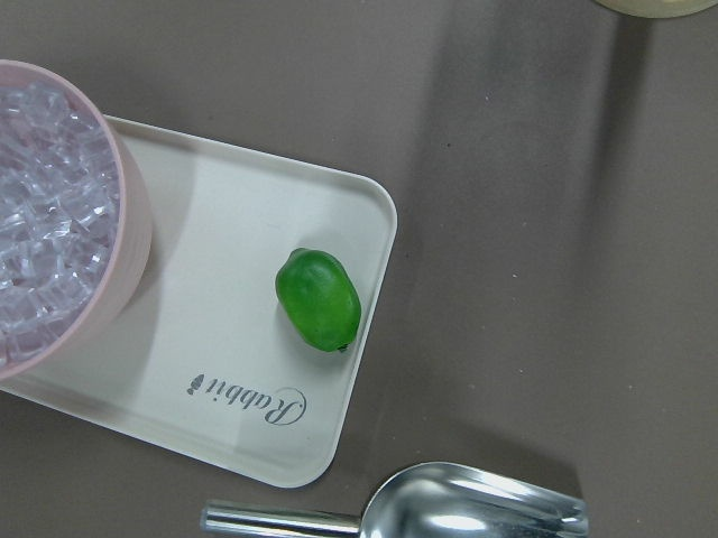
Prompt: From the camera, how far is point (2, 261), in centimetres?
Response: approximately 34.1cm

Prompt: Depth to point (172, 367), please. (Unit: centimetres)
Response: approximately 38.0cm

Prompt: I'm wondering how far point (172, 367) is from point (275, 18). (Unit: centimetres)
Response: approximately 28.0cm

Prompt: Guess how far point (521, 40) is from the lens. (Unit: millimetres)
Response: approximately 380mm

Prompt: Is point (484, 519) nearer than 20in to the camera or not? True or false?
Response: true

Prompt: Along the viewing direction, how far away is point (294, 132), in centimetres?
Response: approximately 39.4cm

